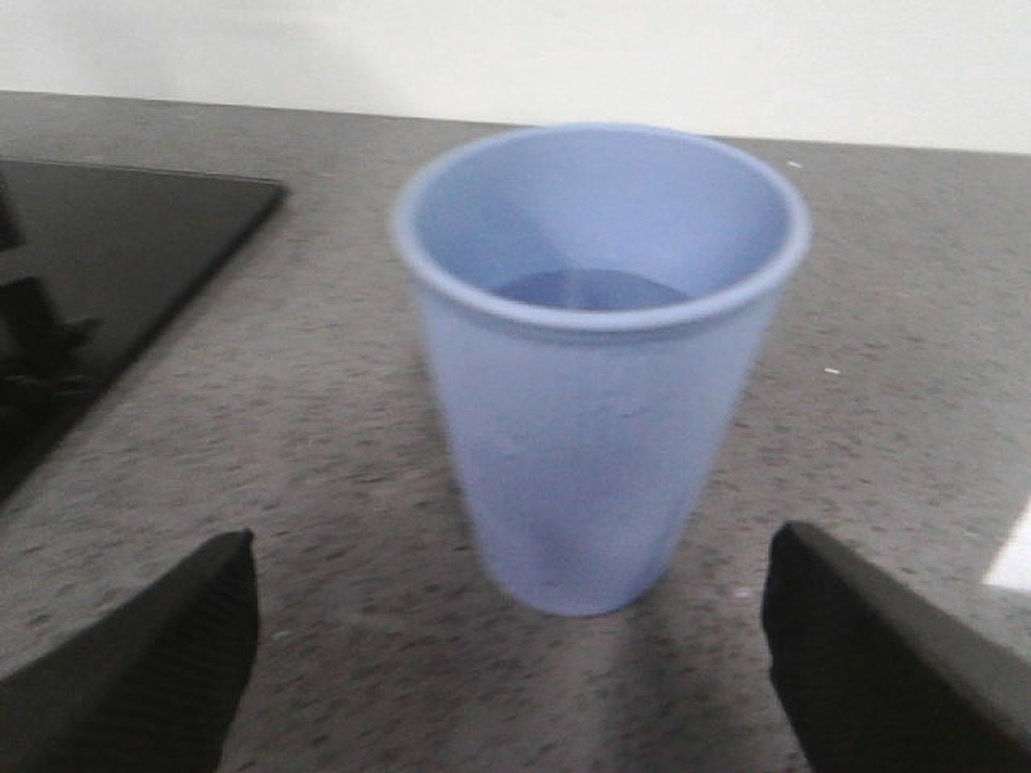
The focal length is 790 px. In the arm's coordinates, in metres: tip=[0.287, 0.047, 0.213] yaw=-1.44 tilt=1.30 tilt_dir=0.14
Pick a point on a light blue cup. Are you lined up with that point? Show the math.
Light blue cup: at (600, 353)
Where the gripper would land if it went straight down: below the picture
Gap right in the picture: about 0.015 m
Gap up in the picture: about 0.035 m
Picture right, in the arm's axes = (cos(yaw), sin(yaw)) = (cos(-1.44), sin(-1.44)) = (0.130, -0.991)
Picture up, in the arm's axes = (-sin(yaw), cos(yaw)) = (0.991, 0.130)
Move = gap right * picture right + gap up * picture up = 0.015 * (0.130, -0.991) + 0.035 * (0.991, 0.130) = (0.037, -0.010) m
Target = tip + move = (0.287, 0.047) + (0.037, -0.010) = (0.324, 0.037) m
Distance to move = sqrt(0.037^2 + (-0.010)^2) = 0.038 m
Lined up (within 0.02 m)? 0.038 >= 0.02, so no
